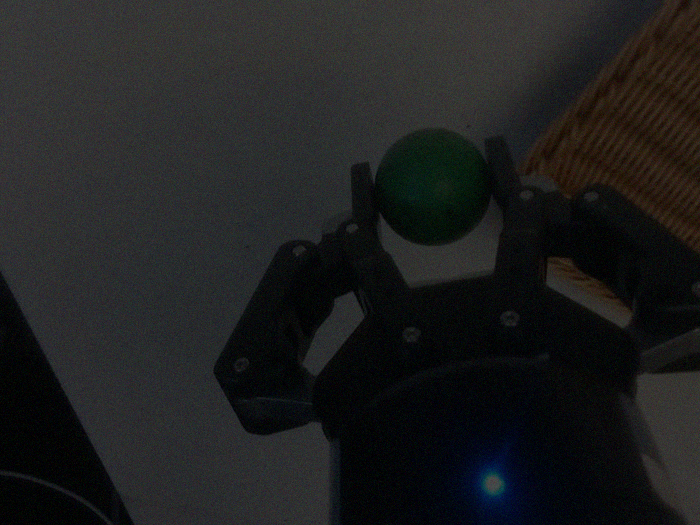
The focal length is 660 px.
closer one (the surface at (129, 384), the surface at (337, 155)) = surface at (337, 155)
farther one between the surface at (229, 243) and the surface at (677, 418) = surface at (677, 418)
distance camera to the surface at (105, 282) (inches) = 19.1
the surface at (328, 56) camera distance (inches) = 14.9
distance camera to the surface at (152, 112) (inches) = 15.9
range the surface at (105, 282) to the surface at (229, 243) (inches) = 4.0
